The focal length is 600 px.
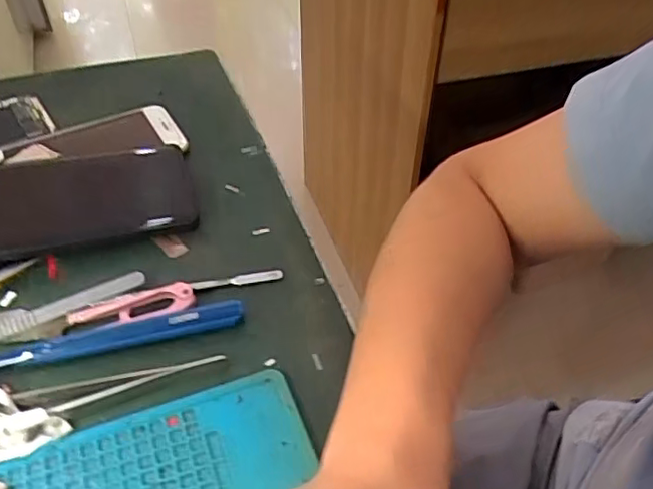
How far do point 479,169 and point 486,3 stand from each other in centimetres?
44.2

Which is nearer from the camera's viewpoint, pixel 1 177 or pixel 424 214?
pixel 424 214

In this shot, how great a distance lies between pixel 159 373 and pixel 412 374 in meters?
0.135

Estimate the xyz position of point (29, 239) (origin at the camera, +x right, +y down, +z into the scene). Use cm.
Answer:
(-20.6, -0.3, 42.2)

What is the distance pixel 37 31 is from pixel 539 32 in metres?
1.996

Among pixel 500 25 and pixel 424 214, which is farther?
pixel 500 25

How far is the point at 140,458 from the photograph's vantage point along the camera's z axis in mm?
285

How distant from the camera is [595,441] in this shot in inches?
19.07

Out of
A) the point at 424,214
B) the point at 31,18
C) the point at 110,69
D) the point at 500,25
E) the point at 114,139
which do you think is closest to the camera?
the point at 424,214

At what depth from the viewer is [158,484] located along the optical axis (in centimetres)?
27.7

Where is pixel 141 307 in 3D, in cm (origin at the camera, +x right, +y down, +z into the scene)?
(-10.5, 3.6, 34.3)

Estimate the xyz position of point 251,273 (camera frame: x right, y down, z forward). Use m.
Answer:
(-0.046, 0.017, 0.364)

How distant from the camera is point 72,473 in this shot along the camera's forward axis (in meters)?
0.279

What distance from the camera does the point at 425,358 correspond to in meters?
0.261

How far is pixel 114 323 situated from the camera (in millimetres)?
334

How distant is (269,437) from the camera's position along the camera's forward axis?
0.961ft

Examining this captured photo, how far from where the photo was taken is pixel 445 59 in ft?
2.404

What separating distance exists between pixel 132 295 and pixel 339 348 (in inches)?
4.88

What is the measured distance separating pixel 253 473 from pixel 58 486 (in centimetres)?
8.7

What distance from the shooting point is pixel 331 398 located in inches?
12.17

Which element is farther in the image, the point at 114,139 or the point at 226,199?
the point at 114,139

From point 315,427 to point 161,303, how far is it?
116 millimetres

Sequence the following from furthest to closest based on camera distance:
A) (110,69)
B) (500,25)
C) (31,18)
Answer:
(31,18) → (500,25) → (110,69)
